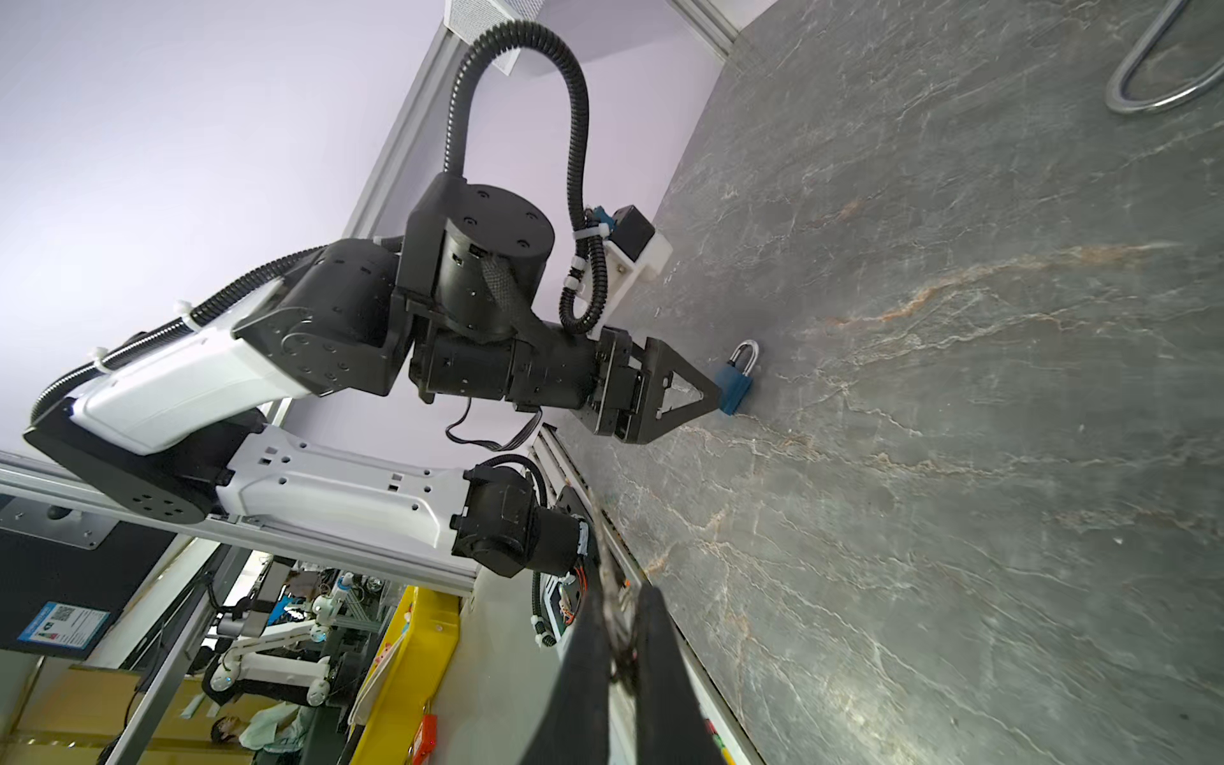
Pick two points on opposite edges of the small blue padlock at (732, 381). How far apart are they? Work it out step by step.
Physical size: about 6.2 cm
Edges: (719, 403), (756, 342)
Apparent size = sqrt((756 - 719)^2 + (403 - 342)^2) = 71 px
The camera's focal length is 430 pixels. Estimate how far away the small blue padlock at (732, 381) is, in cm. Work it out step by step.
Distance = focal length * physical size / apparent size = 430 * 6.2 / 71 = 37.5 cm
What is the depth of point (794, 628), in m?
0.256
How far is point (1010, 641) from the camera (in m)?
0.178
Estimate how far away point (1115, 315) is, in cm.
18.9
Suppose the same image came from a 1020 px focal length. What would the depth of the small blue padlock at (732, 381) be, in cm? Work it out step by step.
Distance = focal length * physical size / apparent size = 1020 * 6.2 / 71 = 89.1 cm
